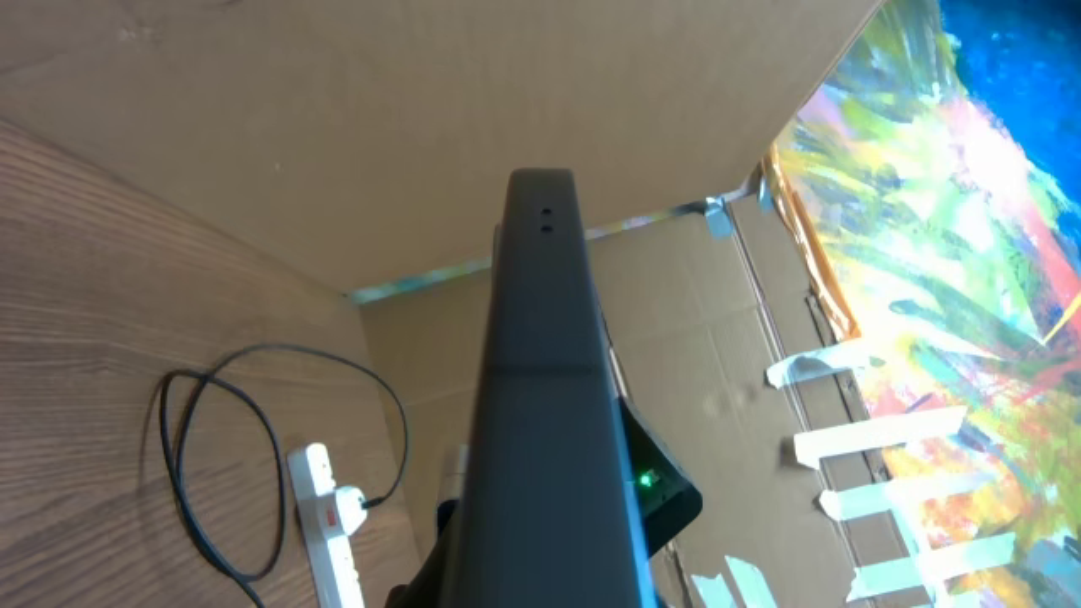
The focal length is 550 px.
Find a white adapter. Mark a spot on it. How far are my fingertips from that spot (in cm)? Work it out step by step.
Where the fingertips would meet: pixel (536, 499), depth ~ 9.5 cm
White adapter: pixel (328, 505), depth ~ 59.6 cm
Forward = object depth - fingertip depth = 59.6 - 9.5 = 50.1 cm
Right of the fingertips ~ -23.2 cm
Down from the fingertips ~ 18.5 cm
Straight-line distance = sqrt(forward**2 + right**2 + down**2) = sqrt(50.1**2 + (-23.2)**2 + 18.5**2) = 58.2 cm
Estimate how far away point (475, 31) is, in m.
0.411
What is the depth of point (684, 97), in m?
0.594
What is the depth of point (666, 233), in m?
1.069
